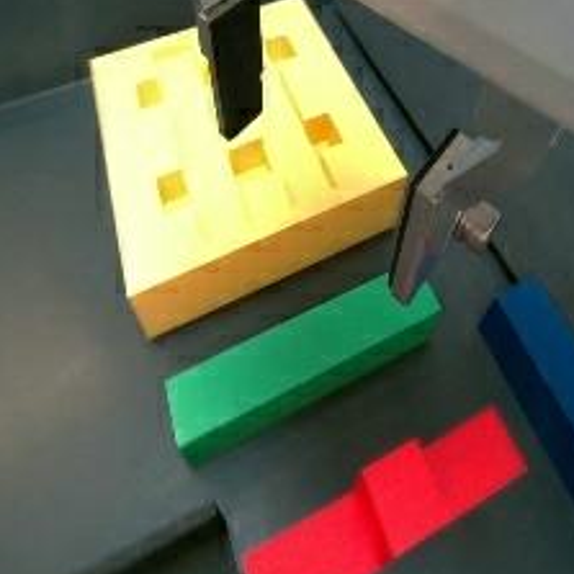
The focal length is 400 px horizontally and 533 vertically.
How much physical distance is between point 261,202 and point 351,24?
285mm

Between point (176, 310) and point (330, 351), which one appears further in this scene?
point (176, 310)

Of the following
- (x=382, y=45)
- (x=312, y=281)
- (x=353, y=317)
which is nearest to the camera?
(x=353, y=317)

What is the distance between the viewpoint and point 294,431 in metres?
0.30

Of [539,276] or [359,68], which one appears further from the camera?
[359,68]

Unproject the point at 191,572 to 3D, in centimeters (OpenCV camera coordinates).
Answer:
(-6.0, 13.5, 25.5)

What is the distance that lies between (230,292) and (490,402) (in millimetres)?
213

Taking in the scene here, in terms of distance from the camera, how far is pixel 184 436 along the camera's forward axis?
10.24 inches

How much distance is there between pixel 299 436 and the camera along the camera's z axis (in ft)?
0.97

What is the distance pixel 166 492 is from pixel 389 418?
16.5cm

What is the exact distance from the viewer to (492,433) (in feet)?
0.74

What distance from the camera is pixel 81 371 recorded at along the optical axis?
31.8cm

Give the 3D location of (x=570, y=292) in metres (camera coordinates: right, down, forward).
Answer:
(0.223, 0.003, 0.309)

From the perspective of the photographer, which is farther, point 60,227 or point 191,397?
point 60,227

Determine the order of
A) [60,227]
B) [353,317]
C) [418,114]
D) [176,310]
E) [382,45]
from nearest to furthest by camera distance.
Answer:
[353,317], [176,310], [60,227], [418,114], [382,45]

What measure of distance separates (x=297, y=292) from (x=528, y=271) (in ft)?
0.64

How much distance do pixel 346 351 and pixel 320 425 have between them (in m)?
0.05

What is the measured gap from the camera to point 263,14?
0.43 meters

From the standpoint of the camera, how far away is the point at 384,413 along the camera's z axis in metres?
0.30

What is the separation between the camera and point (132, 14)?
45.7cm

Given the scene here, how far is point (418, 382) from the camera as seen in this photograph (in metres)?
0.31

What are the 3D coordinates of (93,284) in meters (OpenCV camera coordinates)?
(-0.168, -0.002, 0.352)

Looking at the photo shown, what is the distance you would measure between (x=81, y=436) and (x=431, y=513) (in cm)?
24.6
